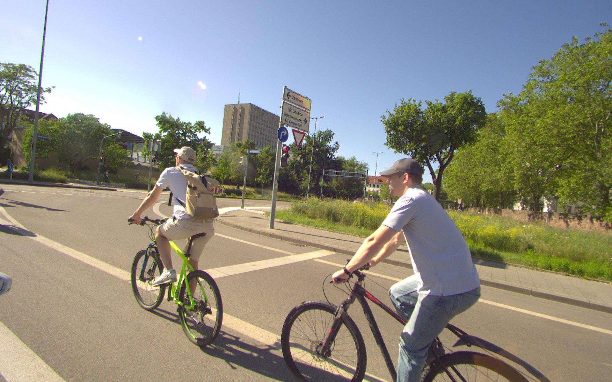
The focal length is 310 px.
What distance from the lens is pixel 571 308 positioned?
6408 mm

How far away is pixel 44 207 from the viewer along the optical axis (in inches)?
431

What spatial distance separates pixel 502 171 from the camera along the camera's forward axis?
127ft

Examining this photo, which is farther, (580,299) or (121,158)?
(121,158)

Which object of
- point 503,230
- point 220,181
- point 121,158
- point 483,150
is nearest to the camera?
point 220,181

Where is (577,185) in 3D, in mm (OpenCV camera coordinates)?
(24704, -1225, 28819)

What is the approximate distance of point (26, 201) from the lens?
11.9 meters

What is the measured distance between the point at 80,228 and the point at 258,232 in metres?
5.27

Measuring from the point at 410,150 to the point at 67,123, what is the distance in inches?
1565

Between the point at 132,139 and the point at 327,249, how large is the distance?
76.7 metres

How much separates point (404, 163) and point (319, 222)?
41.1ft

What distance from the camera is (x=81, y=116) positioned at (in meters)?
40.3

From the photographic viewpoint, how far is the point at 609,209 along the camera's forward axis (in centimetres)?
2707

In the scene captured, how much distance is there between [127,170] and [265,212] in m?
48.7

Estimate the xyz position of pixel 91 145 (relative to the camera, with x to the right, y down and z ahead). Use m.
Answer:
(-26.02, -6.23, 37.98)

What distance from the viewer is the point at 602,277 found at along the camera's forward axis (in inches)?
347

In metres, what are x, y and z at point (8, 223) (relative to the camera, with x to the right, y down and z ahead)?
(-7.21, 0.55, 7.59)

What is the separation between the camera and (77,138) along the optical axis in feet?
121

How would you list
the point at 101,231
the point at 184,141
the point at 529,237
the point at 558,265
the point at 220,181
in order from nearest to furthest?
the point at 220,181 < the point at 101,231 < the point at 558,265 < the point at 529,237 < the point at 184,141

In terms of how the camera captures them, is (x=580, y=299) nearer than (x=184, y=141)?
Yes

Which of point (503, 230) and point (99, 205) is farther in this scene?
point (99, 205)

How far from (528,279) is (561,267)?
6.49ft

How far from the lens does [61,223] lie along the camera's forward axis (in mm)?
8456
